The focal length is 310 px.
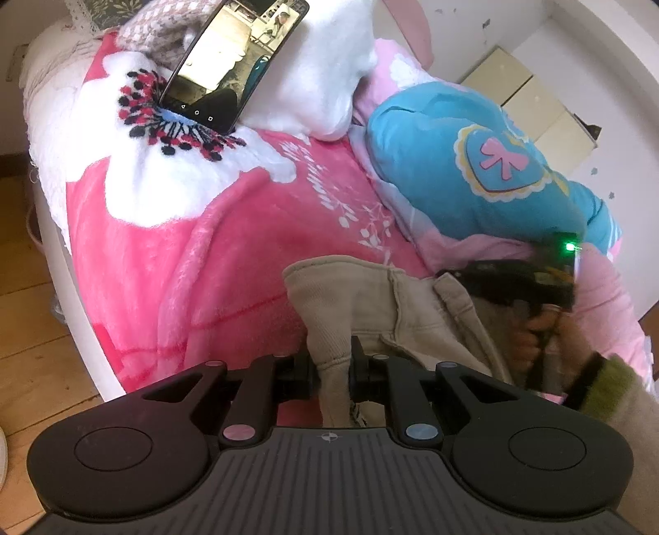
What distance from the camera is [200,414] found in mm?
69

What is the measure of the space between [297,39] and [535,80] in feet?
8.329

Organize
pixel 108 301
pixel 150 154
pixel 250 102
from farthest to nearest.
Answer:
pixel 250 102, pixel 150 154, pixel 108 301

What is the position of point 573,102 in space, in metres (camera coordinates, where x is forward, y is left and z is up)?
(1.749, -2.072, 1.477)

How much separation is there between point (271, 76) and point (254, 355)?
10.72 inches

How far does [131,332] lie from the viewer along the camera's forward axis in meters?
0.129

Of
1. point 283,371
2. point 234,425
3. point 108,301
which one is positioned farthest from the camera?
point 108,301

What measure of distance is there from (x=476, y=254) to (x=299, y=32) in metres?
0.331

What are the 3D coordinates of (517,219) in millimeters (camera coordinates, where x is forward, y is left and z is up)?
(303, -208, 59)

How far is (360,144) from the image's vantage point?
496 mm

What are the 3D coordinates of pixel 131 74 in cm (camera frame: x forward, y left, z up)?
(16.1, 15.7, 15.3)

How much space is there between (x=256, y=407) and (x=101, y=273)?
0.125 m

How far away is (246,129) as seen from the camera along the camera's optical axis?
0.859 ft

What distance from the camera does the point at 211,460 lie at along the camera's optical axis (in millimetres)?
52

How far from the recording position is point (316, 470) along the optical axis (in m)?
0.051

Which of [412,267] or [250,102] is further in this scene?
[412,267]

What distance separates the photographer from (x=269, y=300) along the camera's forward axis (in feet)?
0.497

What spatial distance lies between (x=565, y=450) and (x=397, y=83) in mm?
605

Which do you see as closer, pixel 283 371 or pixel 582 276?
pixel 283 371

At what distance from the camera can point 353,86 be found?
40.7 cm

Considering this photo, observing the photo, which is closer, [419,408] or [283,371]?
[419,408]

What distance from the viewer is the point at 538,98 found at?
1735 millimetres

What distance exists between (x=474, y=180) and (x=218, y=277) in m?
0.307
